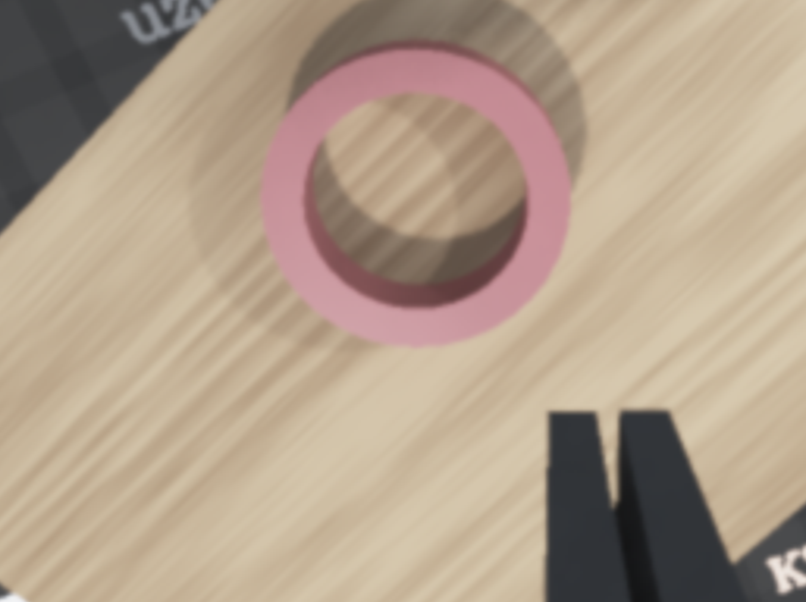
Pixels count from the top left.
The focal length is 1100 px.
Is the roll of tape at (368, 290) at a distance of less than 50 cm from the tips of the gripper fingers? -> yes
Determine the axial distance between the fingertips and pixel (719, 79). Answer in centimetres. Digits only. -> 26.9
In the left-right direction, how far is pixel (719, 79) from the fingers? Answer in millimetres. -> right 68
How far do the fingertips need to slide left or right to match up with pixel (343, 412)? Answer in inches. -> left 2.6
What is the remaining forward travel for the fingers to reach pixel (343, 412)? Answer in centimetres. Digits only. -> 24.4
